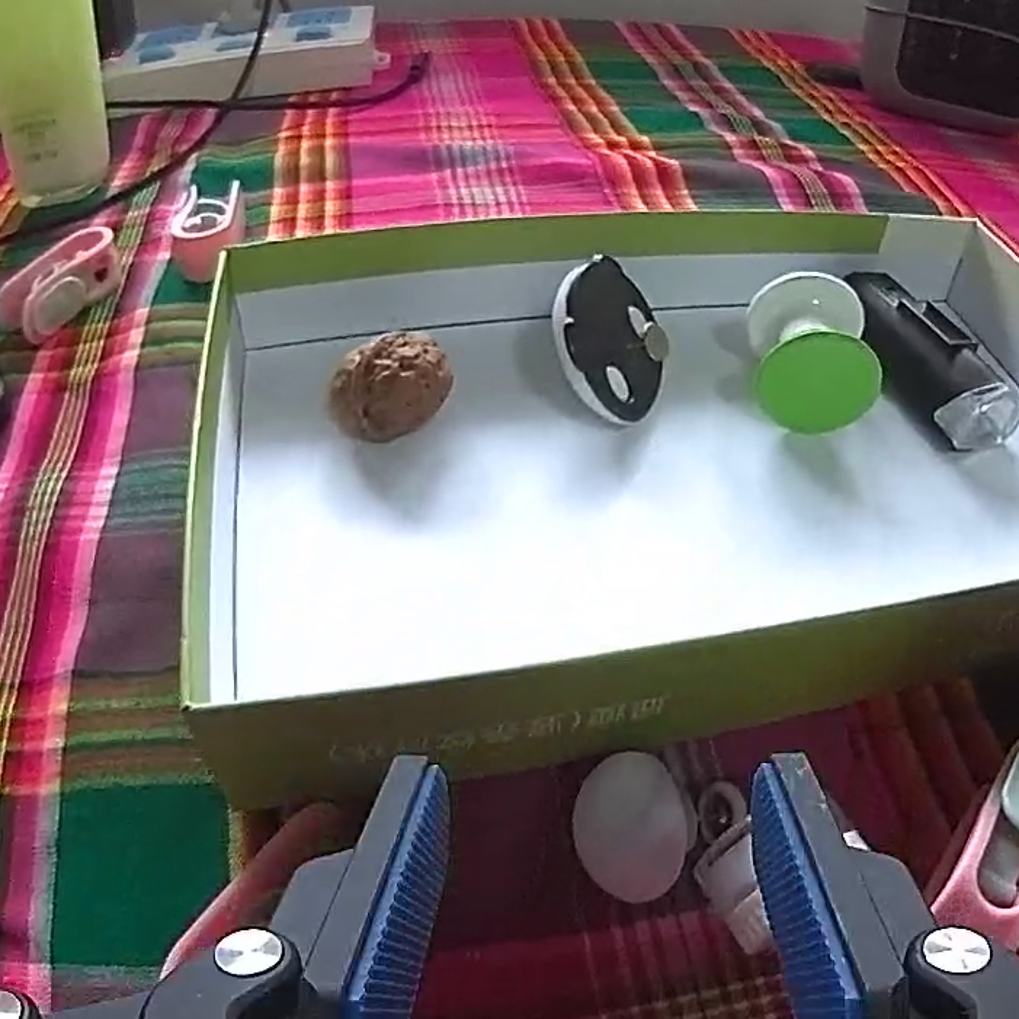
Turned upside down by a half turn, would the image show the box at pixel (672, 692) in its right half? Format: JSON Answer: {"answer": "no"}
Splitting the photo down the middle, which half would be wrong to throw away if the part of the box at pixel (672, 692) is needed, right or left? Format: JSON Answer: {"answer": "right"}
